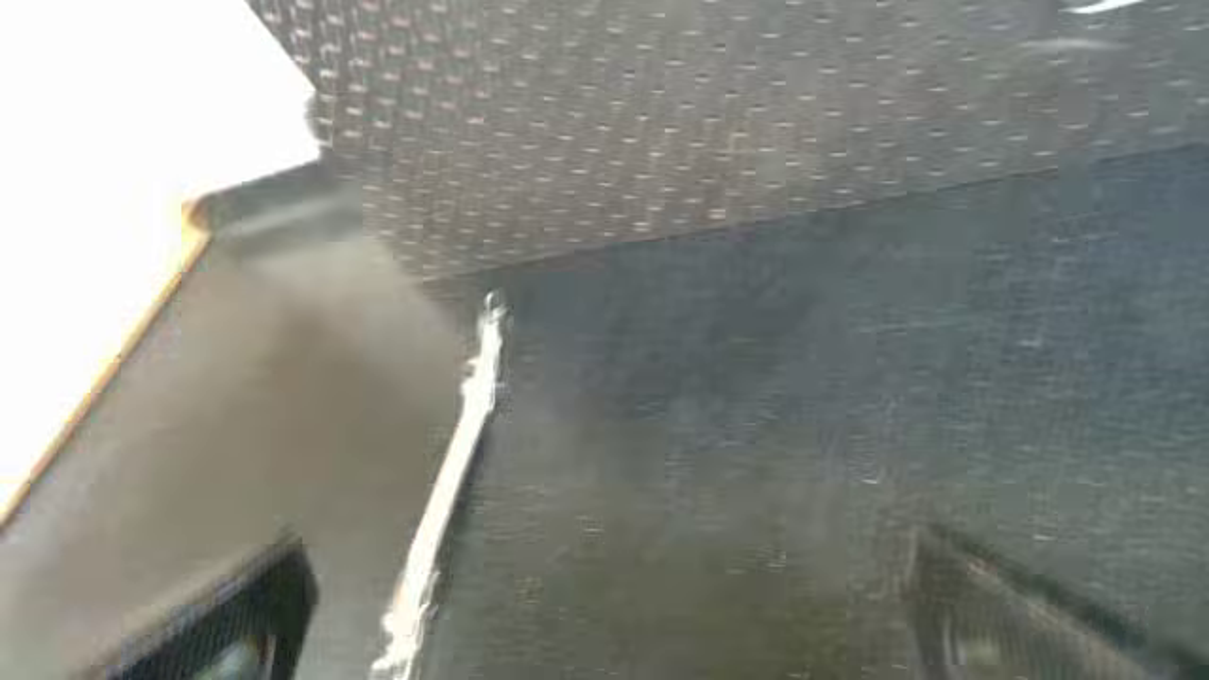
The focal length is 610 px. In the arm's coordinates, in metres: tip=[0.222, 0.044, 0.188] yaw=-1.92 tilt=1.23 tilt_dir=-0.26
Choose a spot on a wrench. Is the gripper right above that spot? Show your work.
Wrench: pixel (450, 482)
Where the gripper would land: below the image
Offset right in the image ≈ -0.148 m
Offset up in the image ≈ 0.135 m
Image right, in the arm's axes = (cos(yaw), sin(yaw)) = (cos(-1.92), sin(-1.92)) = (-0.342, -0.940)
Image up, in the arm's axes = (-sin(yaw), cos(yaw)) = (0.940, -0.342)
Move = offset right · image right + offset up · image up = -0.148 · (-0.342, -0.940) + 0.135 · (0.940, -0.342) = (0.178, 0.093) m
Target = tip + move = (0.222, 0.044) + (0.178, 0.093) = (0.400, 0.137) m
Distance to move = √(0.178² + 0.093²) = 0.201 m
Lined up (within 0.02 m)? 0.201 ≥ 0.02, so no
